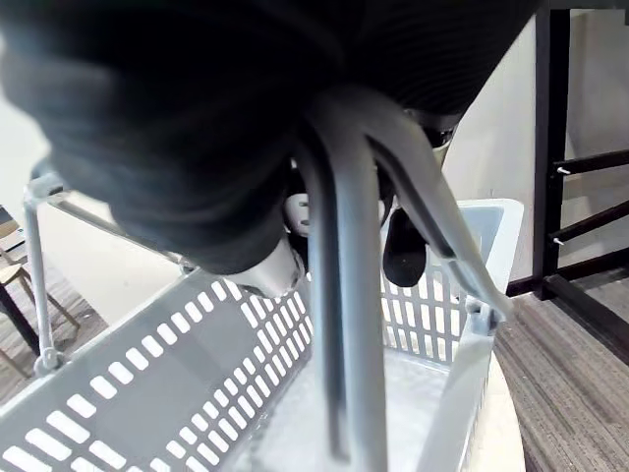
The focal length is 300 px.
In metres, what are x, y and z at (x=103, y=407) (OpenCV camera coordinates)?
(-0.150, 0.118, 0.215)

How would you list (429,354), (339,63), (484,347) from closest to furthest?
(339,63)
(484,347)
(429,354)

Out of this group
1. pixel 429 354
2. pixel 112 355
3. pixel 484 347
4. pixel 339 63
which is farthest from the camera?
pixel 429 354

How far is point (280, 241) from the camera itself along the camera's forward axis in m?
0.11

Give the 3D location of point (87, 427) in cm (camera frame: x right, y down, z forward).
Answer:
(-15.7, 12.8, 20.6)

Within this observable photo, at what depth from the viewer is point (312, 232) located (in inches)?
3.02

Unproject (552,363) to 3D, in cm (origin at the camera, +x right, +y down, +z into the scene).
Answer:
(49.5, 23.6, 59.7)

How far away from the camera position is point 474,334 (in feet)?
0.52

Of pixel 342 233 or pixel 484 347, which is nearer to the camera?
pixel 342 233

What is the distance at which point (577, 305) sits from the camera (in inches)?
25.68

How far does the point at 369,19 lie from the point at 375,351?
6.7 centimetres

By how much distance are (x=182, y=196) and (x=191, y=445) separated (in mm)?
286

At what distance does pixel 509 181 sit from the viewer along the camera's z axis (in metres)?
0.57

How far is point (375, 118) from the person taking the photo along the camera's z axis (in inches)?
2.74

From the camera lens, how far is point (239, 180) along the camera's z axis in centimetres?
6.8

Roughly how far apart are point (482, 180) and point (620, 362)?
0.43m

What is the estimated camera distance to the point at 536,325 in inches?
26.72

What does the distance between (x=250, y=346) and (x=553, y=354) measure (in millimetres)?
652

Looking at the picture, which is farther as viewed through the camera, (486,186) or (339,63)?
(486,186)

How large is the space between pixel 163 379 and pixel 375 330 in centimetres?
24.5

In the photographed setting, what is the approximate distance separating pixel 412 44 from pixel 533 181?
0.68 meters

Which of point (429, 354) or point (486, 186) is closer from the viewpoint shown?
point (429, 354)

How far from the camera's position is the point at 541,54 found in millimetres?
483
